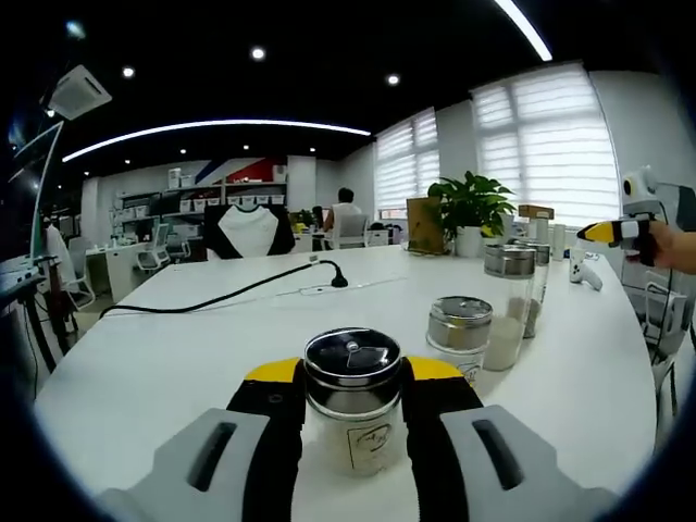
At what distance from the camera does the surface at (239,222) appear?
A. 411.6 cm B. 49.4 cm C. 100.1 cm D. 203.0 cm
C

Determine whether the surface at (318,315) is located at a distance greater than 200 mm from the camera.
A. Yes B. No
A

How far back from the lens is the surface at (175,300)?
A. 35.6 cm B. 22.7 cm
A

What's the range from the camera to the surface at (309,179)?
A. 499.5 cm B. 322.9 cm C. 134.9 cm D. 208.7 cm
A

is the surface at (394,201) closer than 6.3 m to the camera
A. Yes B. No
A

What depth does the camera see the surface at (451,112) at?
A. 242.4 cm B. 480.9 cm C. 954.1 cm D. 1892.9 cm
A

